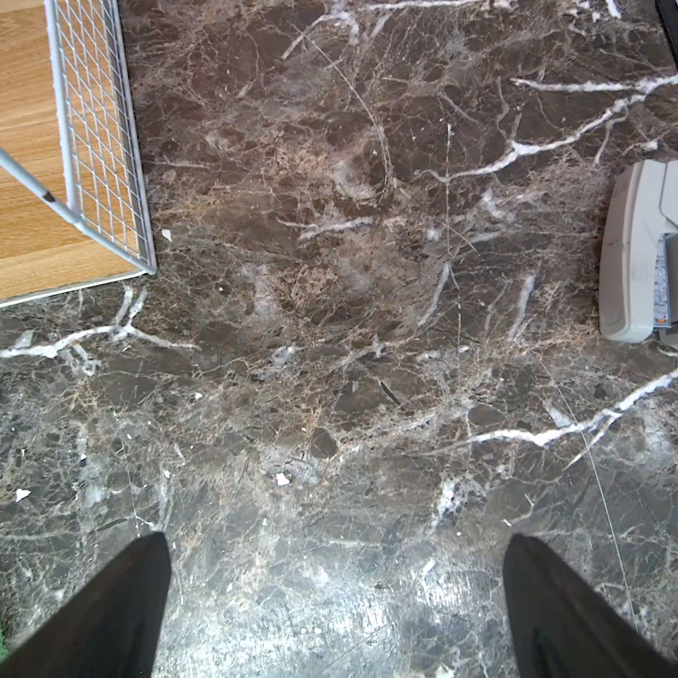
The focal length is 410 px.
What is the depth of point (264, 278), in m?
0.258
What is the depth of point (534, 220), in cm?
26.8
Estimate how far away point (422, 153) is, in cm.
27.2
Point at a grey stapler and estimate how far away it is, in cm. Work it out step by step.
Location: (652, 276)
Edge pixels: (649, 160), (656, 328)
Size in the image = sqrt((656 - 649)**2 + (328 - 160)**2) = 168 px
Real size ~ 9.4 cm
Depth = focal length * real size / size in the image = 410 * 9.4 / 168 = 22.9 cm
